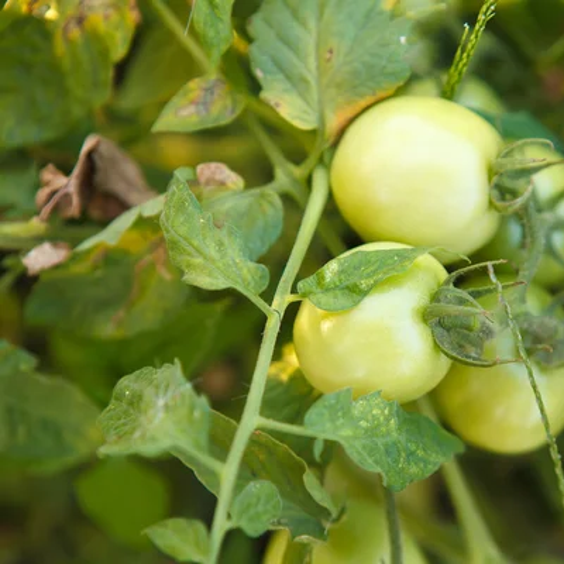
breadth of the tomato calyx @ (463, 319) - 34 millimeters
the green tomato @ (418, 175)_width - 61 millimeters
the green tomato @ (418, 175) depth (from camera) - 435 millimeters
